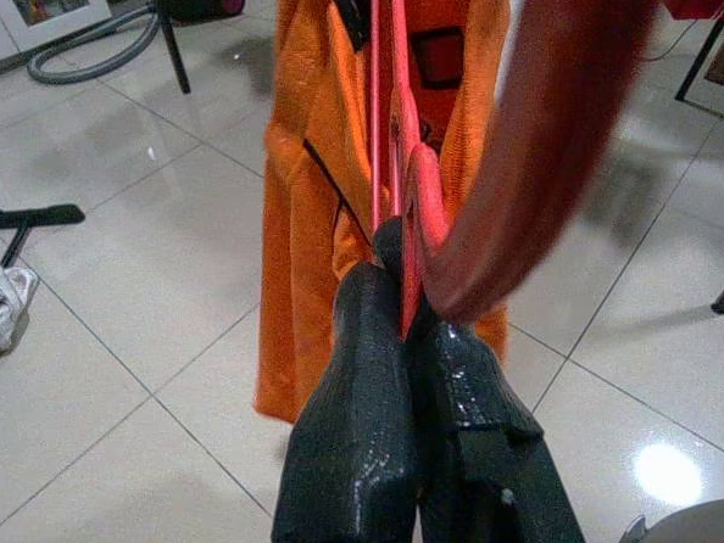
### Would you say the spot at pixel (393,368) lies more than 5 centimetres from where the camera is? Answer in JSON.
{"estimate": true}

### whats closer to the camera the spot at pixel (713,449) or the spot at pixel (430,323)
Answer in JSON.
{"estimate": "spot at pixel (430,323)"}

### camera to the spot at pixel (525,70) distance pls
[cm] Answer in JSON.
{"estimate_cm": 6.0}

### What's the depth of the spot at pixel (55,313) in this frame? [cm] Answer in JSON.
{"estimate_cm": 99.4}

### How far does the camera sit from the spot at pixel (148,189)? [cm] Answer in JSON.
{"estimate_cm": 121.7}

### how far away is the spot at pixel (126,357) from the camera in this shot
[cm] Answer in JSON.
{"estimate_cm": 93.2}

